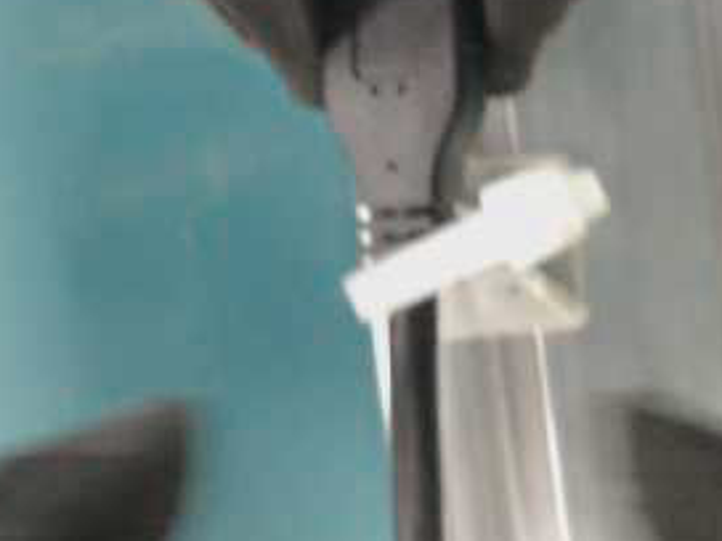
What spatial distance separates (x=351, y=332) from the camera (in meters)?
0.228

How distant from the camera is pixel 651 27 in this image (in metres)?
0.210

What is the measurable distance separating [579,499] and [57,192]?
0.079 meters

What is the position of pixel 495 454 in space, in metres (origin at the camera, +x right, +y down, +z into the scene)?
(0.017, 0.023, 0.218)

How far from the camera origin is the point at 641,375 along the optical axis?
0.210 meters

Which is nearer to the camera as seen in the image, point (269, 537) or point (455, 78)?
point (455, 78)

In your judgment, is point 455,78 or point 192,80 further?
point 192,80

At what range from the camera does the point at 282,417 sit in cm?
22.8

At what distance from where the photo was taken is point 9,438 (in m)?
0.228

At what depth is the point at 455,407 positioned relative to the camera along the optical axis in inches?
8.59

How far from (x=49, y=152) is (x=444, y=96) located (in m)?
0.093

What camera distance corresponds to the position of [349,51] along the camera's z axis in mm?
137

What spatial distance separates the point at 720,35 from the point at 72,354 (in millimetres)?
92

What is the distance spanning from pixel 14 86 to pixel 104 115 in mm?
12

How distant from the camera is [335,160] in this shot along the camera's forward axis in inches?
8.99

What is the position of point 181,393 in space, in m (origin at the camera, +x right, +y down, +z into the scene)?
(-0.024, 0.016, 0.228)

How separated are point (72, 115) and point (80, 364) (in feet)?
0.107

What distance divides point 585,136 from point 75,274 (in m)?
0.069

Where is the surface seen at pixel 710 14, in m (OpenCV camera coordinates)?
(0.042, -0.031, 0.210)

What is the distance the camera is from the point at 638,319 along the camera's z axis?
0.690 feet
